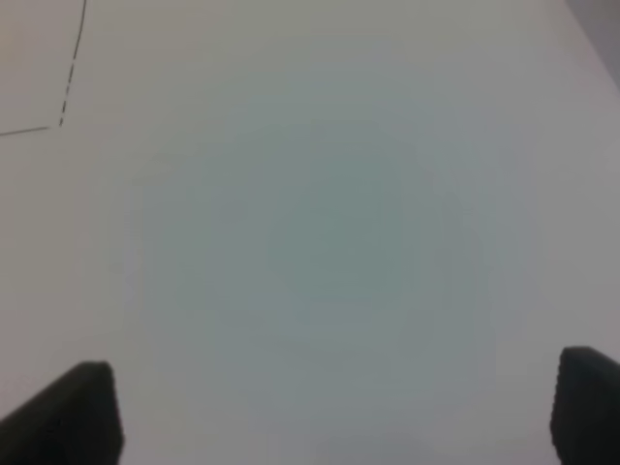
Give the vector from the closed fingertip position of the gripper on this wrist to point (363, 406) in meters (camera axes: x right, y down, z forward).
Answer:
(0.029, 0.074, 0.236)

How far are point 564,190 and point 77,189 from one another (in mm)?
377

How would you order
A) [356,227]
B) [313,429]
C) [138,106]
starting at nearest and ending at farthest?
[313,429]
[356,227]
[138,106]

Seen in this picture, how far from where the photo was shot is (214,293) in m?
0.411

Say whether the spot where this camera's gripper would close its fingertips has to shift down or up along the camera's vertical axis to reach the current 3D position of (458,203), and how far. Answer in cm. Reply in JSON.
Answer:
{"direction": "up", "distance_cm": 5.2}

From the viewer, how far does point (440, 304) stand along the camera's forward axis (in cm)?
39.4

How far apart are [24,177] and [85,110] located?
0.084m

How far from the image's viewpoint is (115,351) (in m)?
0.390

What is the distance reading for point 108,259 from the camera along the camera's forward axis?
43.4 centimetres

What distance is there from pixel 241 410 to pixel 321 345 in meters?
0.064

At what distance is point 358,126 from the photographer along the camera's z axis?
19.58 inches

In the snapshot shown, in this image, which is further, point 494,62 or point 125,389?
point 494,62

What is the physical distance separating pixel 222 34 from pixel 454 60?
22.5 cm

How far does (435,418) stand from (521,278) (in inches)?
4.61

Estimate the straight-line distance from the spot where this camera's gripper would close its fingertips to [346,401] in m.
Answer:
0.250

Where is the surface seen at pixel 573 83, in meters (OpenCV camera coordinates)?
(0.223, -0.128, 0.509)

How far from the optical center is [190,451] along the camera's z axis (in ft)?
1.140

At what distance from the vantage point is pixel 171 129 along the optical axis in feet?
1.675

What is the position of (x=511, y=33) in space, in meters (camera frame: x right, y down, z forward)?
(0.185, -0.186, 0.553)

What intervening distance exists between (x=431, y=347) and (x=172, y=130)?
28.7 cm

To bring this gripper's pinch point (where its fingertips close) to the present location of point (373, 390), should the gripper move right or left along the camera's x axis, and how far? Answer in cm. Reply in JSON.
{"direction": "right", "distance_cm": 3.5}

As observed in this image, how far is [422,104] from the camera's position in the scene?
19.98 inches

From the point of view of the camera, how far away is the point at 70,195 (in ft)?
1.555

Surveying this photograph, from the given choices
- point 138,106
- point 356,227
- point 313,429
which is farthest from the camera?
point 138,106

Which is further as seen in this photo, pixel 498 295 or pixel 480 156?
pixel 480 156

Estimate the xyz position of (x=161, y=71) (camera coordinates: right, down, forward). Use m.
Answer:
(-0.141, -0.152, 0.556)

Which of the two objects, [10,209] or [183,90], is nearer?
[10,209]
